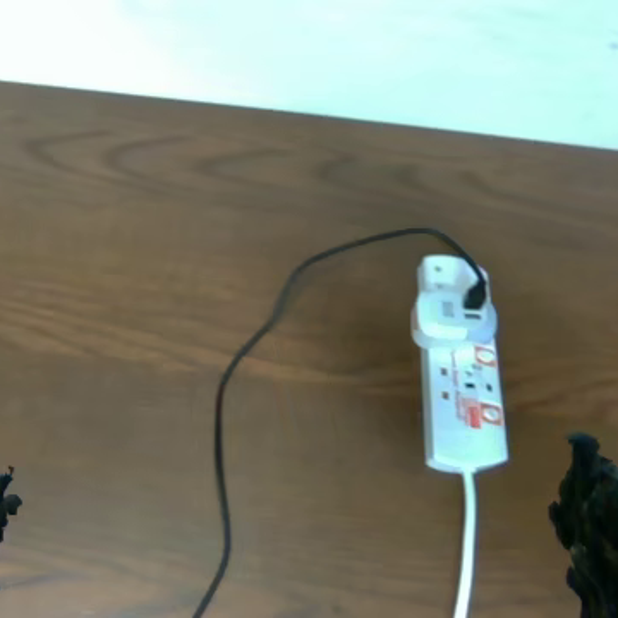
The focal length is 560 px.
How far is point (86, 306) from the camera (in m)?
0.545
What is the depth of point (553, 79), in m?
0.611
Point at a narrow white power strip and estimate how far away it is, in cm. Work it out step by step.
Location: (454, 328)
Endpoints: (449, 256), (473, 564)
Span in pixels = sqrt((473 - 449)^2 + (564 - 256)^2) = 309 px
Actual span: about 27.3 cm
Depth = focal length * actual span / span in pixels = 560 * 27.3 / 309 = 49.5 cm
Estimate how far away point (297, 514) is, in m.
0.453
